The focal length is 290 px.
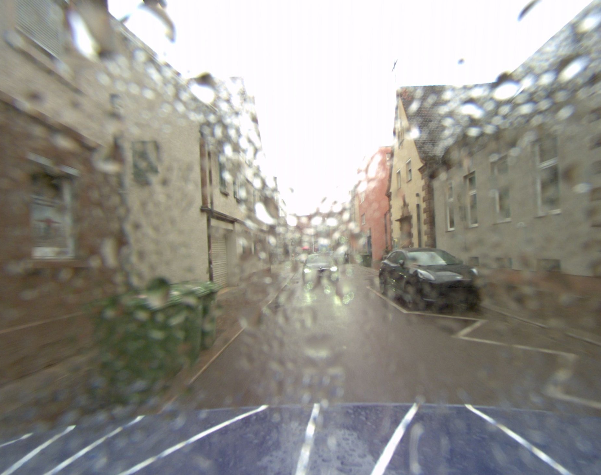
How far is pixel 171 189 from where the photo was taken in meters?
10.5

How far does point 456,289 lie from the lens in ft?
21.4

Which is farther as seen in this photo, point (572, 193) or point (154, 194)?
point (154, 194)

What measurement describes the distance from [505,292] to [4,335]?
1263 cm

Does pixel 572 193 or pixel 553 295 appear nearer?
pixel 572 193

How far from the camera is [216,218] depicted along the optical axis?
11335 millimetres

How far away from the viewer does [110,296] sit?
18.4ft

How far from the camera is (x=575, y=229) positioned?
7132 millimetres

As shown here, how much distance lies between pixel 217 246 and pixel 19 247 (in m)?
8.86

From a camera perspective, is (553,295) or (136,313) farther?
(553,295)

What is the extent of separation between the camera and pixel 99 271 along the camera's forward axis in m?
5.40

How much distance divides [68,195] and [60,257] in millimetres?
997

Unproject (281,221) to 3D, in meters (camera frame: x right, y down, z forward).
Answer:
(-3.06, -2.54, 50.38)

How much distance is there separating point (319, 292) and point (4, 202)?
9373 mm

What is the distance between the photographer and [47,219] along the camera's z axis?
4700 millimetres

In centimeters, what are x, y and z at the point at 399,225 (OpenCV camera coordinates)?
(743, -84, 2149)

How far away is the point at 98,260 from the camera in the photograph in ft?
17.7

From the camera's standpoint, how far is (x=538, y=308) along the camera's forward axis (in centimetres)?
840

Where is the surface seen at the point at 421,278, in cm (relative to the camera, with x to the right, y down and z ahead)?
(292, 99, 686)

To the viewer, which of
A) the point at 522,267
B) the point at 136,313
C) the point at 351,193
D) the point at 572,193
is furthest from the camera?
the point at 351,193

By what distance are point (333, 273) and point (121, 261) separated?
10.6m

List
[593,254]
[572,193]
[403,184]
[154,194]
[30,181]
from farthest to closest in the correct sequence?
[403,184]
[154,194]
[572,193]
[593,254]
[30,181]

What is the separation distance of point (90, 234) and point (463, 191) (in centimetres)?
1325
